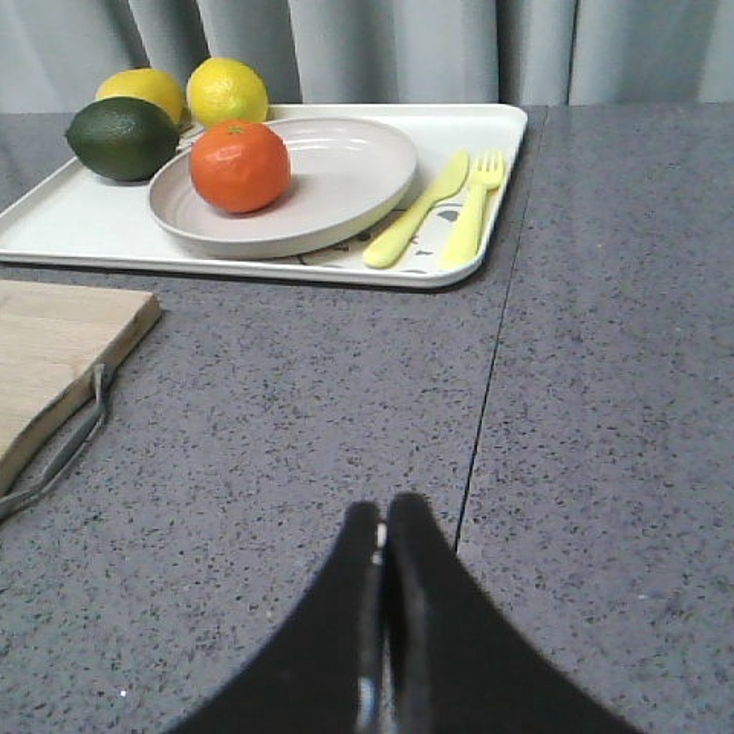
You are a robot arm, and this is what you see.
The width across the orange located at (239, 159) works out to 7 cm.
